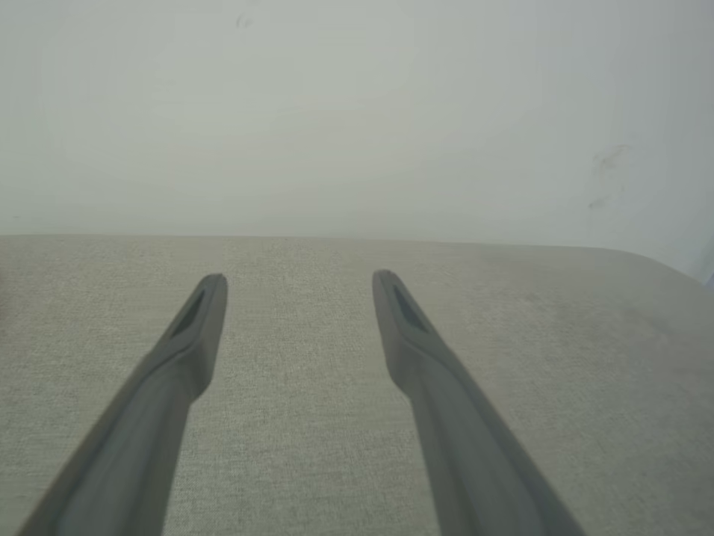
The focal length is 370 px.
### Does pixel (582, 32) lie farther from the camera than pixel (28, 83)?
yep

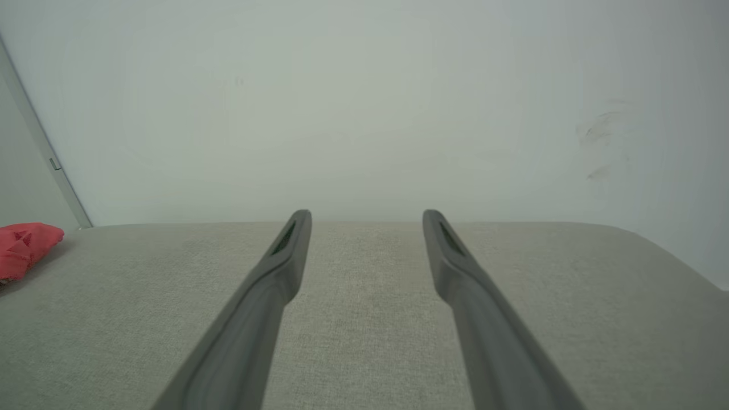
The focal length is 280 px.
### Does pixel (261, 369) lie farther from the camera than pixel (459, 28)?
nope

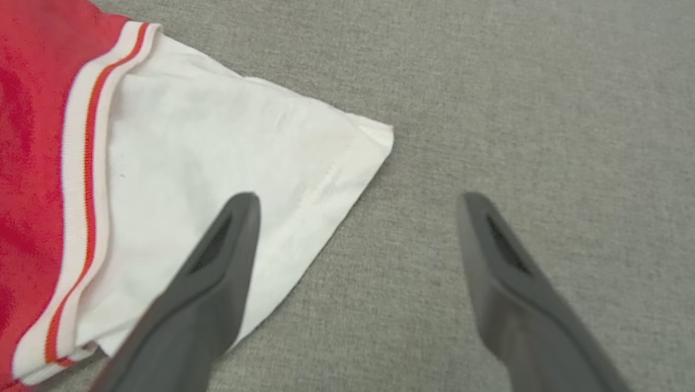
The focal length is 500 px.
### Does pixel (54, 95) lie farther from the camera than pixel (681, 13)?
nope

